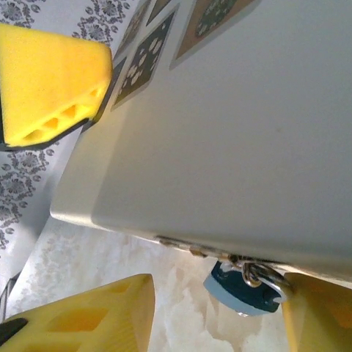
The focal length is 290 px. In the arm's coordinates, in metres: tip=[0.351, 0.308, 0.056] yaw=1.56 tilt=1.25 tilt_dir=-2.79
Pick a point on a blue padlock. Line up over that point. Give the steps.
Blue padlock: at (235, 294)
Spot straight below the gripper: (218, 287)
Gap right in the picture: about 0.010 m
Gap up in the picture: about -0.005 m
Picture right, in the arm's axes = (cos(yaw), sin(yaw)) = (cos(1.56), sin(1.56)) = (0.011, 1.000)
Picture up, in the arm's axes = (-sin(yaw), cos(yaw)) = (-1.000, 0.011)
Move = gap right * picture right + gap up * picture up = 0.010 * (0.011, 1.000) + (-0.005) * (-1.000, 0.011) = (0.005, 0.010) m
Target = tip + move = (0.351, 0.308) + (0.005, 0.010) = (0.356, 0.318) m
Length of the move = sqrt(0.005^2 + 0.010^2) = 0.011 m
Lined up to begin with (within 0.02 m)? 0.011 < 0.02, so yes
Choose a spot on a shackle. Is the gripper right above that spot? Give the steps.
Shackle: at (264, 277)
Spot straight below the gripper: (218, 287)
Gap right in the picture: about 0.023 m
Gap up in the picture: about -0.004 m
Picture right, in the arm's axes = (cos(yaw), sin(yaw)) = (cos(1.56), sin(1.56)) = (0.011, 1.000)
Picture up, in the arm's axes = (-sin(yaw), cos(yaw)) = (-1.000, 0.011)
Move = gap right * picture right + gap up * picture up = 0.023 * (0.011, 1.000) + (-0.004) * (-1.000, 0.011) = (0.004, 0.023) m
Target = tip + move = (0.351, 0.308) + (0.004, 0.023) = (0.355, 0.331) m
Length of the move = sqrt(0.004^2 + 0.023^2) = 0.023 m
Lined up (within 0.02 m)? 0.023 >= 0.02, so no
